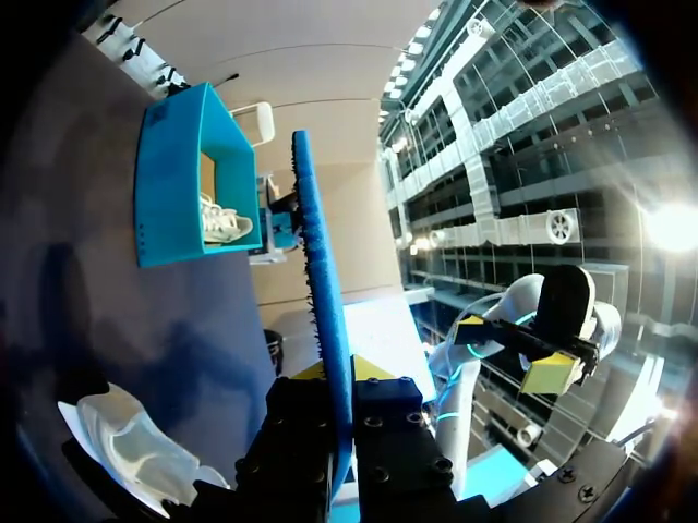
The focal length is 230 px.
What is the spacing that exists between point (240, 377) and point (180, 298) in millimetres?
352

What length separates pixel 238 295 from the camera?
0.734m

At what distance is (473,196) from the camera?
462.2 cm

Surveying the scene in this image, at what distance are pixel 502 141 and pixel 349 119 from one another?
154.93 inches

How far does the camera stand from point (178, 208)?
259 millimetres

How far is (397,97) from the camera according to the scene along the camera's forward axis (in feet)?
18.760

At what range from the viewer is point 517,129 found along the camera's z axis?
304.1 cm

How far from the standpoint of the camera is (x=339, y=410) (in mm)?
66

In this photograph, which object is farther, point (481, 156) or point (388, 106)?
point (388, 106)

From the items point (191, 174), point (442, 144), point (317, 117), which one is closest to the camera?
point (191, 174)

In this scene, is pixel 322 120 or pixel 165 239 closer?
pixel 165 239

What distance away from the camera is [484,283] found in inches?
206.24

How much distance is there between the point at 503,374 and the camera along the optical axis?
169.82 inches

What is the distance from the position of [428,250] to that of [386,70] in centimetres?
595.5

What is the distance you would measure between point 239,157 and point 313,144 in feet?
6.492

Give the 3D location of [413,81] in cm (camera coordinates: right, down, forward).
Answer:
(206.8, -572.7, 515.6)

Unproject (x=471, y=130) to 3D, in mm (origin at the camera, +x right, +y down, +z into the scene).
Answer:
(2883, -3165, 4061)

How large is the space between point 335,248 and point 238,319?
70.58 inches

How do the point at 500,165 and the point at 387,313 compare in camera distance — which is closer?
the point at 387,313

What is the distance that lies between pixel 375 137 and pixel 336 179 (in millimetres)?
675

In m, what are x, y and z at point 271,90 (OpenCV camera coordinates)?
(-0.688, -1.608, 1.567)

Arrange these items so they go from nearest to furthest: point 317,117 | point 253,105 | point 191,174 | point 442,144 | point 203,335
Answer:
point 191,174 → point 203,335 → point 253,105 → point 317,117 → point 442,144

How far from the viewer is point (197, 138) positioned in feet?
0.816
